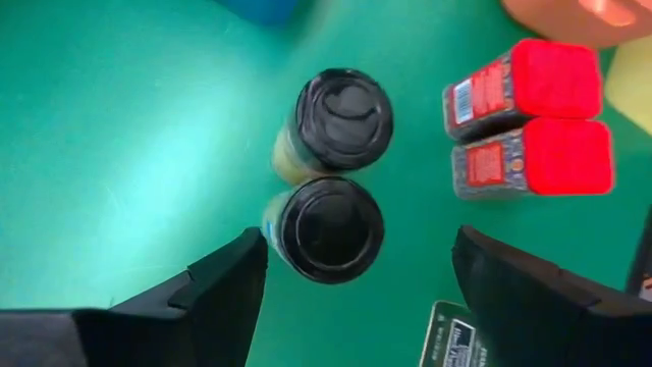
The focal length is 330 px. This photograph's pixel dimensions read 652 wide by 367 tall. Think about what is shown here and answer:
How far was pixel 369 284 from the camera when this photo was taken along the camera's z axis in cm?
24.8

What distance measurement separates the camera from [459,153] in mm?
263

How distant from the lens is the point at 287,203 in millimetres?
134

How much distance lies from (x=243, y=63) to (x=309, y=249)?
0.162m

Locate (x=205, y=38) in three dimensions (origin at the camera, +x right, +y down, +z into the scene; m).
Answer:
(-0.086, -0.103, 0.228)

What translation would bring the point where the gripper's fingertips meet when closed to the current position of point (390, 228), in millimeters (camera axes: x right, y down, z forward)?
(38, 14, 146)

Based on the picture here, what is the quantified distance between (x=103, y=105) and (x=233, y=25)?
0.334ft

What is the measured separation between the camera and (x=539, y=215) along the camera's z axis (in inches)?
11.61

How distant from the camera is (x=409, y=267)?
25.8 cm

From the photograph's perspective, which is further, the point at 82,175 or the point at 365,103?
the point at 82,175

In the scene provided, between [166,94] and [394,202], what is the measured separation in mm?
180

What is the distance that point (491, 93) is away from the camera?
22.0 cm

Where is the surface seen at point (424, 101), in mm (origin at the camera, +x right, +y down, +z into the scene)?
(78, -70, 271)

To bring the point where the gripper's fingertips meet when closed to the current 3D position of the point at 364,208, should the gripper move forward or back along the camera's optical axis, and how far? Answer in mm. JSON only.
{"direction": "forward", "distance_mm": 28}

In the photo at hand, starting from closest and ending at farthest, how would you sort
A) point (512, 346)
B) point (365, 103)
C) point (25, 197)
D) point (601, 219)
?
1. point (512, 346)
2. point (365, 103)
3. point (25, 197)
4. point (601, 219)

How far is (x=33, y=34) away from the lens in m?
0.201

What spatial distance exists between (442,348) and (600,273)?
19.4 cm

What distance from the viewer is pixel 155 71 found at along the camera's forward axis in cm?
21.8

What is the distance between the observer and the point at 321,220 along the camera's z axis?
5.20 inches

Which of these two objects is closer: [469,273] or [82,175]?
[469,273]

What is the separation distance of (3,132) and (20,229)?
2.32 inches

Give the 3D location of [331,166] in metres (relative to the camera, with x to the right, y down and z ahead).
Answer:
(0.001, -0.008, 0.139)

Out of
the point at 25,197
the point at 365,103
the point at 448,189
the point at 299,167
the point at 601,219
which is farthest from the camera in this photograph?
the point at 601,219

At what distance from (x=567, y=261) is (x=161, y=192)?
346 mm

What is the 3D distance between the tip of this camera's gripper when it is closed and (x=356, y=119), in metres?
0.056

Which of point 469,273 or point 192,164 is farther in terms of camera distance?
point 192,164

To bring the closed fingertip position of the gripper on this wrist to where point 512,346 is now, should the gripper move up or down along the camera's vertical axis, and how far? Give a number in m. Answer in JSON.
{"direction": "down", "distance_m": 0.018}
